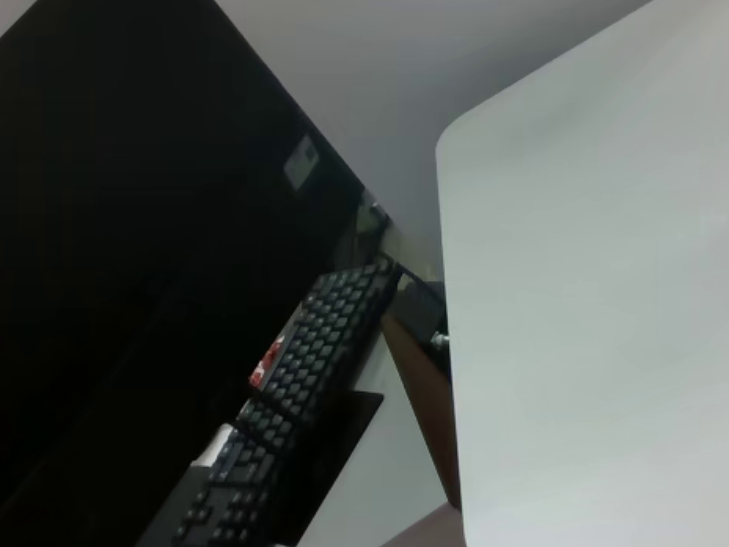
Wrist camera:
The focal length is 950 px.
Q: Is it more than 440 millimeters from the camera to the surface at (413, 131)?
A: Yes
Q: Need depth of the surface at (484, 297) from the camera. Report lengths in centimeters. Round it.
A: 56 centimeters
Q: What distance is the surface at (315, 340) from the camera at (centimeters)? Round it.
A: 98 centimeters
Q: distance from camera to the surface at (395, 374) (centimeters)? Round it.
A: 91 centimeters
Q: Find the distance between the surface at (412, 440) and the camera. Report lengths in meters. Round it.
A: 0.83 meters
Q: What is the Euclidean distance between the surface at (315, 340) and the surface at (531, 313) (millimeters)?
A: 474 millimeters
